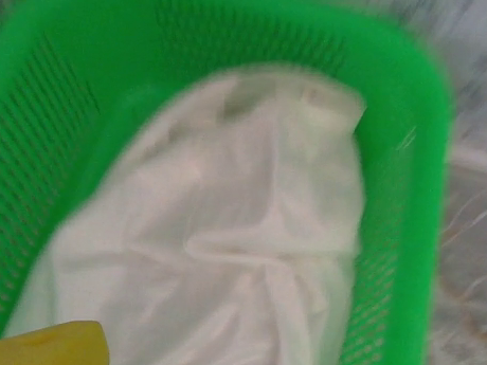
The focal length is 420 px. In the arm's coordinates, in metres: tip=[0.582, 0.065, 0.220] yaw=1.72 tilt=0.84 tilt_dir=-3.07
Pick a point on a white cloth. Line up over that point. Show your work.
White cloth: pixel (210, 252)
Spot straight below the gripper: (278, 352)
Gap right in the image: about -0.037 m
Gap up in the image: about 0.049 m
Image right, in the arm's axes = (cos(yaw), sin(yaw)) = (cos(1.72), sin(1.72)) = (-0.149, 0.989)
Image up, in the arm's axes = (-sin(yaw), cos(yaw)) = (-0.989, -0.149)
Move = gap right * image right + gap up * image up = -0.037 * (-0.149, 0.989) + 0.049 * (-0.989, -0.149) = (-0.043, -0.044) m
Goal = tip + move = (0.582, 0.065) + (-0.043, -0.044) = (0.539, 0.021) m
Length of the move = sqrt((-0.043)^2 + (-0.044)^2) = 0.062 m
Lined up before moving (within 0.02 m)? 0.062 >= 0.02, so no
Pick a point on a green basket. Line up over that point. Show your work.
Green basket: pixel (109, 37)
Spot straight below the gripper: (278, 352)
Gap right in the image: about -0.120 m
Gap up in the image: about 0.204 m
Image right, in the arm's axes = (cos(yaw), sin(yaw)) = (cos(1.72), sin(1.72)) = (-0.149, 0.989)
Image up, in the arm's axes = (-sin(yaw), cos(yaw)) = (-0.989, -0.149)
Move = gap right * image right + gap up * image up = -0.120 * (-0.149, 0.989) + 0.204 * (-0.989, -0.149) = (-0.184, -0.149) m
Goal = tip + move = (0.582, 0.065) + (-0.184, -0.149) = (0.398, -0.084) m
Length of the move = sqrt((-0.184)^2 + (-0.149)^2) = 0.237 m
Lined up before moving (within 0.02 m)? 0.237 >= 0.02, so no
